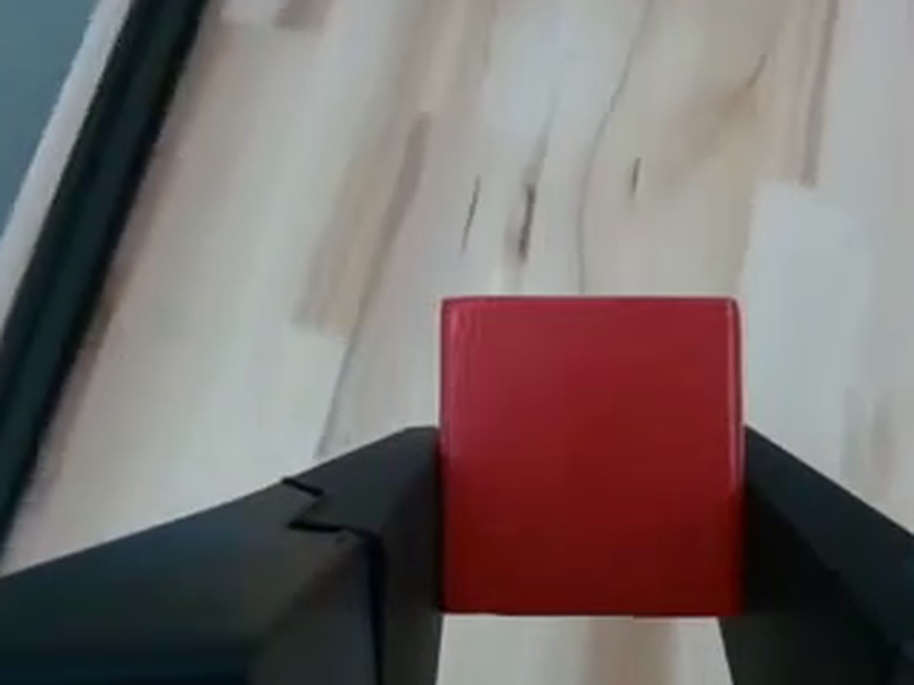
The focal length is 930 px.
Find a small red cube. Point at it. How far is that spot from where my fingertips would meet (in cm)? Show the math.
Where the fingertips would meet: at (568, 478), depth ≈ 11.0 cm
Small red cube: at (591, 382), depth ≈ 9.0 cm
Ahead = object depth - fingertip depth = 9.0 - 11.0 = -2.0 cm
Right of the fingertips ≈ 0.1 cm
Down from the fingertips ≈ -1.3 cm
Distance = √(ahead² + right² + down²) = √((-2.0)² + 0.1² + (-1.3)²) = 2.4 cm
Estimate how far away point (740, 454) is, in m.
0.090
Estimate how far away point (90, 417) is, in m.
0.333
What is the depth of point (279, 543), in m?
0.066
